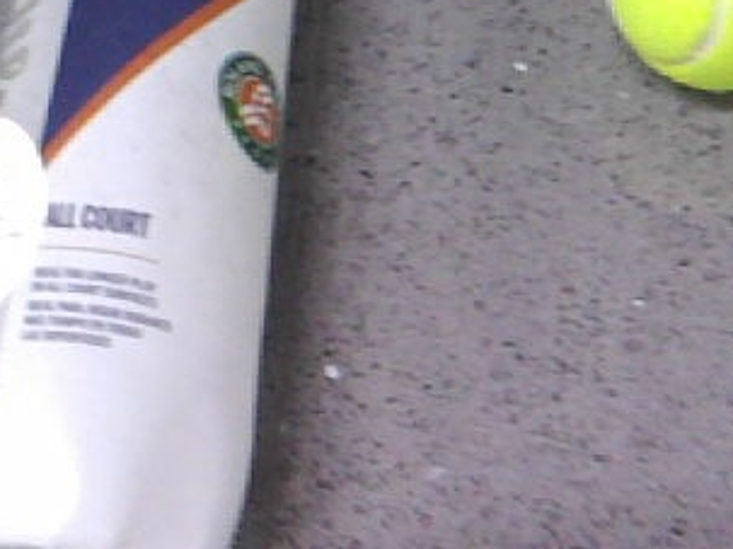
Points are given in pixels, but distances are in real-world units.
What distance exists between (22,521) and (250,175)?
10.0 cm

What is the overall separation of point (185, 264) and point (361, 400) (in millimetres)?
67

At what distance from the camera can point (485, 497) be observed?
29.5cm

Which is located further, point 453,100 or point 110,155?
point 453,100

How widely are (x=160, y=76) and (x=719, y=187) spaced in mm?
153

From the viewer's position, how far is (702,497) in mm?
286

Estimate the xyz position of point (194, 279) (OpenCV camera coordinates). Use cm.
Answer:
(-3.9, 0.1, 27.0)

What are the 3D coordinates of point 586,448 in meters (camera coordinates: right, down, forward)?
(0.055, 0.044, 0.297)

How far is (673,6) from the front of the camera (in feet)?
1.004

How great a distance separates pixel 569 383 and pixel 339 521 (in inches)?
2.71

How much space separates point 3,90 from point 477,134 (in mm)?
131

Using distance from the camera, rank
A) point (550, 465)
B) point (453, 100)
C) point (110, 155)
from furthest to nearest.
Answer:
point (453, 100)
point (550, 465)
point (110, 155)

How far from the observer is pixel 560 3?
365 mm

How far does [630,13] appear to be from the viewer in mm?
321

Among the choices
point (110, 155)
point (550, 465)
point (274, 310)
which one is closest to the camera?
point (110, 155)

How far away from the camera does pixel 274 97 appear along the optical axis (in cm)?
31.2

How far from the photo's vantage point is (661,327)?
0.309 metres

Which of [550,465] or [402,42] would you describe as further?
[402,42]

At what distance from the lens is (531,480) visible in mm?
295

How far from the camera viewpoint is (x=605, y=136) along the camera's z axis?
34.0 cm

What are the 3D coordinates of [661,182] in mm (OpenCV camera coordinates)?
(82, -25, 330)

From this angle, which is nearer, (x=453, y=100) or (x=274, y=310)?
(x=274, y=310)

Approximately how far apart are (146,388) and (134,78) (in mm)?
77
